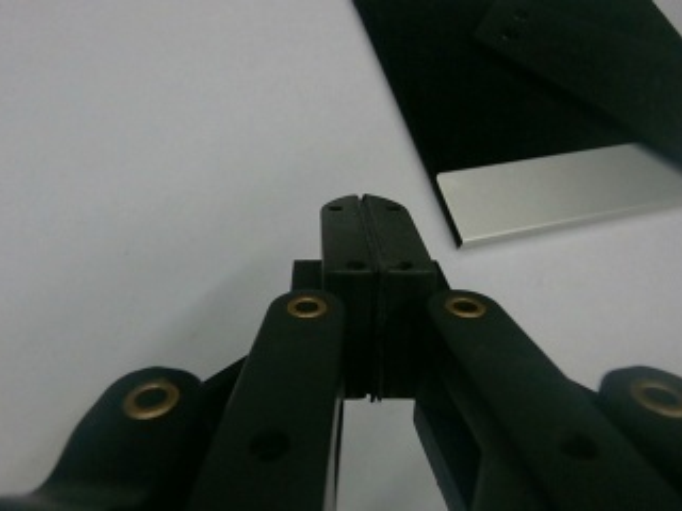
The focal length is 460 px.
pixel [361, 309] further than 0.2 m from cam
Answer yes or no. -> No.
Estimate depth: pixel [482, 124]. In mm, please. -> Approximately 194 mm.
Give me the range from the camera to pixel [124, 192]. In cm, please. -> Approximately 15.9 cm.
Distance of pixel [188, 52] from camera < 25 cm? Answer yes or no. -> Yes.
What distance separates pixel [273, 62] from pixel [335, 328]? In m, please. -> Approximately 0.158 m.
